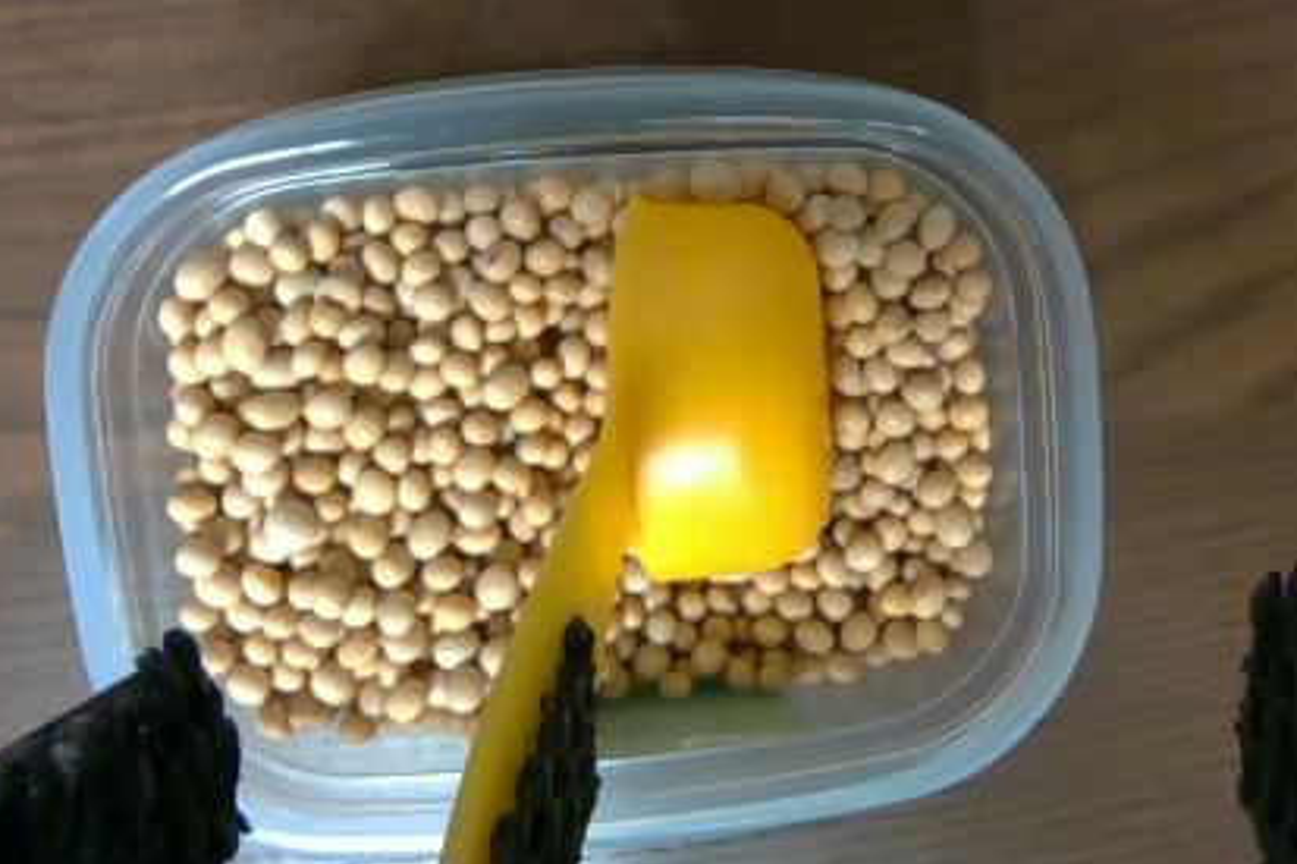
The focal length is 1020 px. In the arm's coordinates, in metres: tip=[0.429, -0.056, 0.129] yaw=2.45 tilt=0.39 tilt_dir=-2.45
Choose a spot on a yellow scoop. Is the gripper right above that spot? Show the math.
Yellow scoop: at (705, 479)
Going straight down, the gripper lands at: (678, 561)
Gap right in the picture ≈ 0.004 m
Gap up in the picture ≈ 0.015 m
Picture right, in the arm's axes = (cos(yaw), sin(yaw)) = (cos(2.45), sin(2.45)) = (-0.770, 0.638)
Picture up, in the arm's axes = (-sin(yaw), cos(yaw)) = (-0.638, -0.770)
Move = gap right × picture right + gap up × picture up = 0.004 × (-0.770, 0.638) + 0.015 × (-0.638, -0.770) = (-0.013, -0.009) m
Goal = tip + move = (0.429, -0.056) + (-0.013, -0.009) = (0.416, -0.065) m
Distance to move = √((-0.013)² + (-0.009)²) = 0.016 m
Lined up (within 0.02 m)? 0.016 < 0.02, so yes
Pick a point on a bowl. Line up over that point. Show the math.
Bowl: at (727, 765)
Going straight down, the gripper lands at: (678, 561)
Gap right in the picture ≈ 0.008 m
Gap up in the picture ≈ -0.035 m
Picture right, in the arm's axes = (cos(yaw), sin(yaw)) = (cos(2.45), sin(2.45)) = (-0.770, 0.638)
Picture up, in the arm's axes = (-sin(yaw), cos(yaw)) = (-0.638, -0.770)
Move = gap right × picture right + gap up × picture up = 0.008 × (-0.770, 0.638) + (-0.035) × (-0.638, -0.770) = (0.016, 0.032) m
Goal = tip + move = (0.429, -0.056) + (0.016, 0.032) = (0.445, -0.024) m
Distance to move = √(0.016² + 0.032²) = 0.036 m
Lined up already (within 0.02 m)? 0.036 ≥ 0.02, so no
